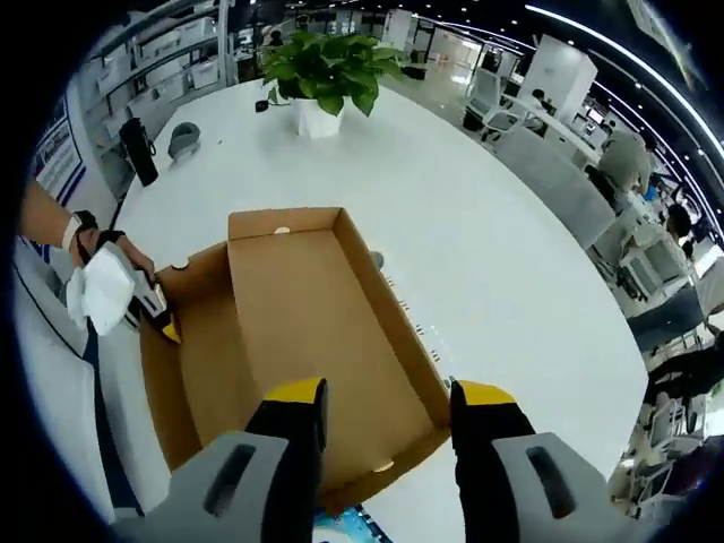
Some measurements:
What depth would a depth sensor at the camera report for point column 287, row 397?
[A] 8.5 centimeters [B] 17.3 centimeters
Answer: A
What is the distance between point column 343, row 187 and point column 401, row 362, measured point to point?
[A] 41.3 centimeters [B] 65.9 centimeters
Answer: A
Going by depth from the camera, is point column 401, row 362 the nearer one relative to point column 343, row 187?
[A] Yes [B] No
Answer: A
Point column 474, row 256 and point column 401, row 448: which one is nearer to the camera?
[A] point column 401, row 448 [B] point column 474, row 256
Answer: A
